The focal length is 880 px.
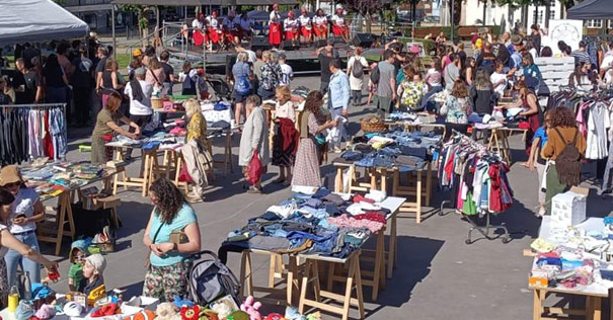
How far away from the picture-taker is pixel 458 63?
653 inches

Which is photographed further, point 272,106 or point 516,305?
point 272,106

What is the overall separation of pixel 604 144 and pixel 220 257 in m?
7.12

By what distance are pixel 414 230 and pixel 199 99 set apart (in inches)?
249

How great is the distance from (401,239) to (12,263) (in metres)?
4.84

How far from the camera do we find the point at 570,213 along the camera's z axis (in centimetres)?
829

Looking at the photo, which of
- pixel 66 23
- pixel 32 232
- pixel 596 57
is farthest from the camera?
pixel 596 57

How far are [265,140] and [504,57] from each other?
7.13m

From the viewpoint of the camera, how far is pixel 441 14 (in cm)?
5893

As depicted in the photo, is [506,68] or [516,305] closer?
[516,305]

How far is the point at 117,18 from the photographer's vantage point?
2513 inches

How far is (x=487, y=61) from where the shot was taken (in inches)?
690

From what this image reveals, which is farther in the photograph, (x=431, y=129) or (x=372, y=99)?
(x=372, y=99)

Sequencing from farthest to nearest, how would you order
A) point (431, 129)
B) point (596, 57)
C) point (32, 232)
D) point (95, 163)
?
point (596, 57)
point (431, 129)
point (95, 163)
point (32, 232)

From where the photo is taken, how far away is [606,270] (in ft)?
23.0

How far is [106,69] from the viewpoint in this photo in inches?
684

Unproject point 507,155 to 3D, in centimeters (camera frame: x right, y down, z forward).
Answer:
(311, -7, 1374)

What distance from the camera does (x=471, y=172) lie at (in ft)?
32.5

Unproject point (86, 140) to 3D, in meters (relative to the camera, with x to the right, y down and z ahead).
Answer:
(-4.11, -0.37, 16.39)

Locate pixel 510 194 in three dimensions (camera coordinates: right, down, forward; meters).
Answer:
(2.31, 0.39, 10.08)

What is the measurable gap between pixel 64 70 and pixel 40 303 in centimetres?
1138

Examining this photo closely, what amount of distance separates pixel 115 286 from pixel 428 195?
4.70 metres

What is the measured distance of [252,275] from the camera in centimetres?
923
